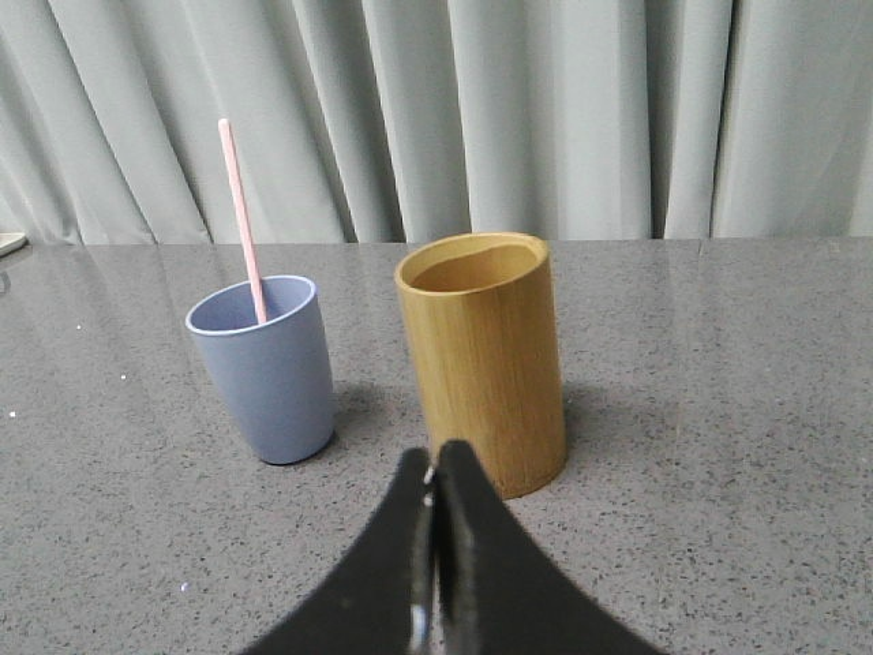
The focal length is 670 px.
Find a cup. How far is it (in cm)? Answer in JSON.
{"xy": [268, 369], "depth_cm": 38.5}
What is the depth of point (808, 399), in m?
0.408
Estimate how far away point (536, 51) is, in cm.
64.4
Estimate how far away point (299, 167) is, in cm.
77.7
